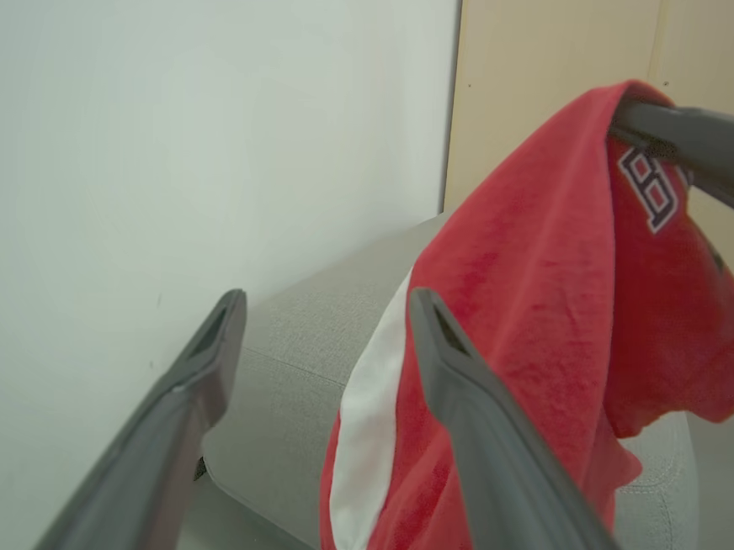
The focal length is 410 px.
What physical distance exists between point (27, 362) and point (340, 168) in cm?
65.6

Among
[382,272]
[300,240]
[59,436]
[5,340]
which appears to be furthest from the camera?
[300,240]

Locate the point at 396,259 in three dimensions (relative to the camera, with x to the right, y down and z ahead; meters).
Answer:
(0.050, -0.027, 0.731)

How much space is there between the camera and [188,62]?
50.1cm

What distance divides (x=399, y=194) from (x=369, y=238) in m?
0.192

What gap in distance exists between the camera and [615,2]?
99.5 centimetres

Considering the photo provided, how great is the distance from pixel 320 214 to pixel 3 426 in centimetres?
61.6

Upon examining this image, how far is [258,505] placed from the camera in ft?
1.657

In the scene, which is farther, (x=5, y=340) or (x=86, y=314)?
(x=86, y=314)

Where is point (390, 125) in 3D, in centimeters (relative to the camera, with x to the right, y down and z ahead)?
(5.9, -37.8, 104.0)

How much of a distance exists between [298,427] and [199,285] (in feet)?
0.918

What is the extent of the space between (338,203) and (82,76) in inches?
22.48

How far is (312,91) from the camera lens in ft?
2.440

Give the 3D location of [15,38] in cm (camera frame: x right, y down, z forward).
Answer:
(-31.8, -21.6, 32.3)

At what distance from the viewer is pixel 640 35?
98.7cm

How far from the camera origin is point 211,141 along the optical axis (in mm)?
567

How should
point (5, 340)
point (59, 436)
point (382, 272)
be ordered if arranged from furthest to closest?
point (382, 272), point (59, 436), point (5, 340)

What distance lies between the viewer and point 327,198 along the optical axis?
33.99 inches

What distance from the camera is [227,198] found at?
62.0 centimetres

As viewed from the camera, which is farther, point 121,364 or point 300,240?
point 300,240

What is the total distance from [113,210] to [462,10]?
1.164 m

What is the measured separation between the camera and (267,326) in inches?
20.50

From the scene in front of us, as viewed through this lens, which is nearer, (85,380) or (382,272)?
(85,380)
